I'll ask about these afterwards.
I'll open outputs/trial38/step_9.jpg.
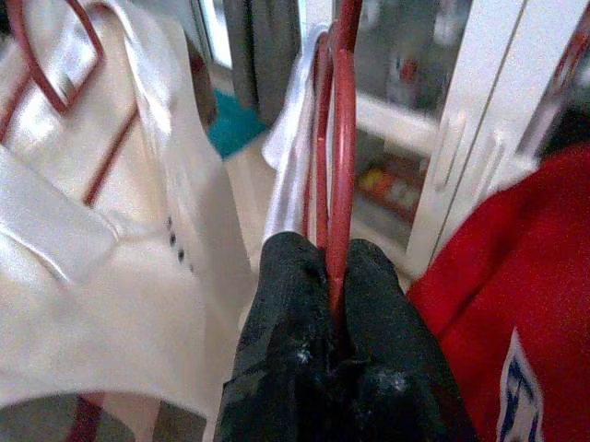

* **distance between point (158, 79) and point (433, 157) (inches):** 20.8
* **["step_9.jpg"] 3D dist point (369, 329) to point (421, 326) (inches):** 0.4
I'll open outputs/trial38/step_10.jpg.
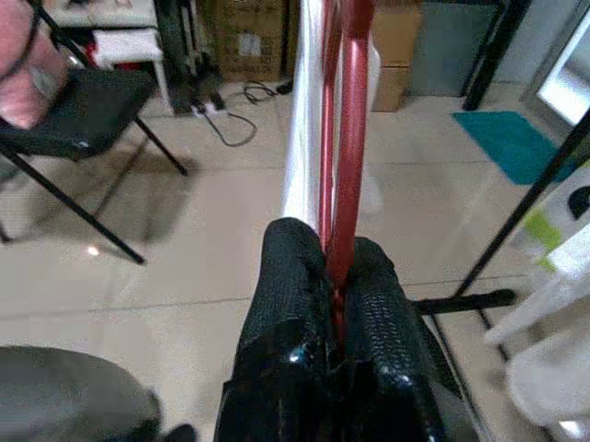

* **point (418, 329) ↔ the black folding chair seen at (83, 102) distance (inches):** 40.5
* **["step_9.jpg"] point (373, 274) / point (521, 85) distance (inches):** 22.2
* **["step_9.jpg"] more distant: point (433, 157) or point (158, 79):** point (433, 157)
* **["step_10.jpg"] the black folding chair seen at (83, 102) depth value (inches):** 35.1
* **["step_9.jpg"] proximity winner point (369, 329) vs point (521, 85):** point (369, 329)
